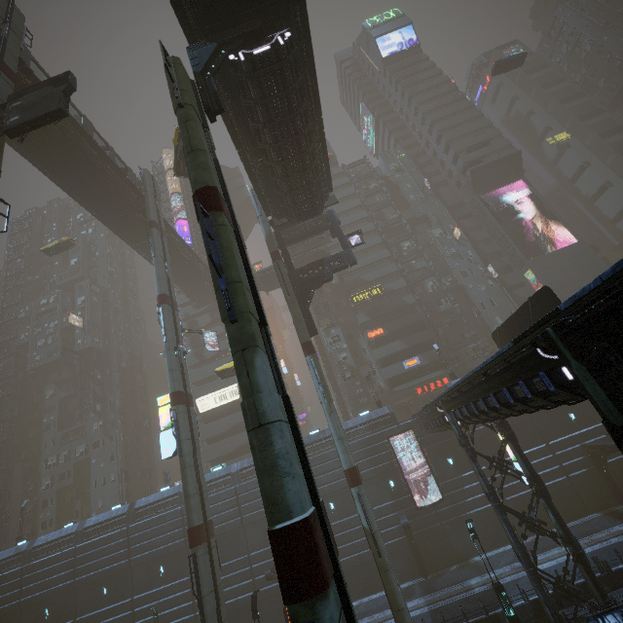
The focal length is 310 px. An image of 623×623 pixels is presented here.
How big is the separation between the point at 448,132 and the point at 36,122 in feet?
202

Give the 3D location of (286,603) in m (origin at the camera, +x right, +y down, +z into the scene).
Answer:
(-0.42, 4.93, 5.27)

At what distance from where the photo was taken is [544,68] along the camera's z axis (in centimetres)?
7131

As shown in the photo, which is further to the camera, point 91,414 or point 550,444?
point 91,414

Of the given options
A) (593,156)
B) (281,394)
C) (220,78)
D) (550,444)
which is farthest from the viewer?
(593,156)

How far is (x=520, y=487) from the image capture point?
1107 inches

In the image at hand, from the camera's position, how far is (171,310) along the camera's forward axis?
27750mm

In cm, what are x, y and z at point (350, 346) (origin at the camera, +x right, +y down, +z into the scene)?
(619, 543, 4894)

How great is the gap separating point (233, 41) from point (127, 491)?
6016 centimetres

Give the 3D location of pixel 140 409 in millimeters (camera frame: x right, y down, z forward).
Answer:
(-33026, 18912, 60219)

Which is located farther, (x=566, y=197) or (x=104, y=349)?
(x=566, y=197)

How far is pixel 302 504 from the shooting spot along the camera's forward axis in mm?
5840

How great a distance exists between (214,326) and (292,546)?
52.2 m

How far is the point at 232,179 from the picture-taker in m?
72.6

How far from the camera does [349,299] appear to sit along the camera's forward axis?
159ft

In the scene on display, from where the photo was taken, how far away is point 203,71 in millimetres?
13305

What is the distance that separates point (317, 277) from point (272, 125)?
1233 centimetres

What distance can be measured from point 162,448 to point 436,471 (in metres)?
24.6

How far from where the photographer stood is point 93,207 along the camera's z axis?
3250 centimetres

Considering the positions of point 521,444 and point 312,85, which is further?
point 521,444

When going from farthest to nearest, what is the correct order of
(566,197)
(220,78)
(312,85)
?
(566,197), (312,85), (220,78)

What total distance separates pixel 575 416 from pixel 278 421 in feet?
117

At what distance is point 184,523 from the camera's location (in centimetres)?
3159
